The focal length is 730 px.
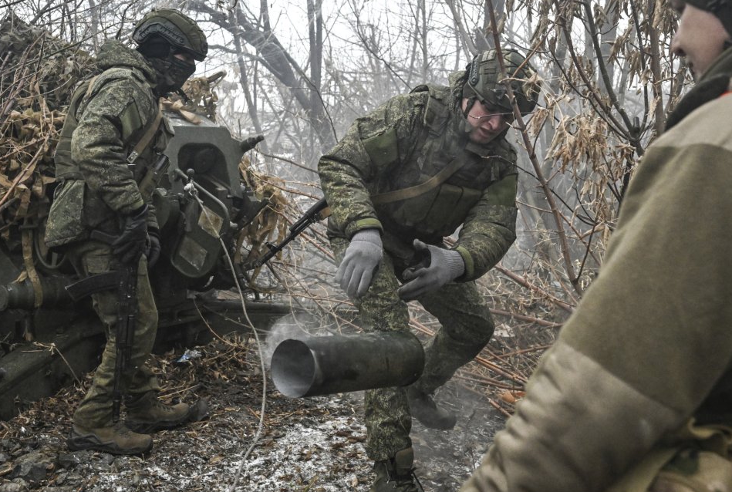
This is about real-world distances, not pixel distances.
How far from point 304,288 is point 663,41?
13.1ft

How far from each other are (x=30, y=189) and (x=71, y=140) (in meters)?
0.83

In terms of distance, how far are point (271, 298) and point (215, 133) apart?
1633mm

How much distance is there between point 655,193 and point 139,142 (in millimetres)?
3976

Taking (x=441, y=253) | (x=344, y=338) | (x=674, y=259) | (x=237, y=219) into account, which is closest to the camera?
(x=674, y=259)

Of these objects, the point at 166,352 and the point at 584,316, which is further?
the point at 166,352

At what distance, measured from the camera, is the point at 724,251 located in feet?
3.33

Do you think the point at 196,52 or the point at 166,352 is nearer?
the point at 196,52

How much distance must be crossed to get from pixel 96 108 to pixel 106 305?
117 cm

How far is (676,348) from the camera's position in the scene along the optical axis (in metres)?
1.03

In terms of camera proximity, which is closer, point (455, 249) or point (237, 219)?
point (455, 249)

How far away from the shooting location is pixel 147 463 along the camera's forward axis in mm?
4228

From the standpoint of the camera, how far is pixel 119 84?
436 centimetres

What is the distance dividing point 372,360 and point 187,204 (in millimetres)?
3332

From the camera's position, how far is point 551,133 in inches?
481

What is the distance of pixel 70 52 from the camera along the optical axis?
6.37m

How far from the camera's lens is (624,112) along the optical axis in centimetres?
392

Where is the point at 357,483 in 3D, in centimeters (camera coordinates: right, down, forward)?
(-5, 130, 402)

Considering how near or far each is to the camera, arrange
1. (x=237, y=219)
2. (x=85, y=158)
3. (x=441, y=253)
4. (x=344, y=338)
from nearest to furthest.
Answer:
(x=344, y=338) < (x=441, y=253) < (x=85, y=158) < (x=237, y=219)

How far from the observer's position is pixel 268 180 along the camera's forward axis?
654cm

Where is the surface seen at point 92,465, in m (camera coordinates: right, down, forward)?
(-1.51, 1.22, 4.13)

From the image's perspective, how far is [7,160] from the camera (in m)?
5.12

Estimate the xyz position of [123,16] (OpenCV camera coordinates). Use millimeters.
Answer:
(-2341, -2222, 7195)
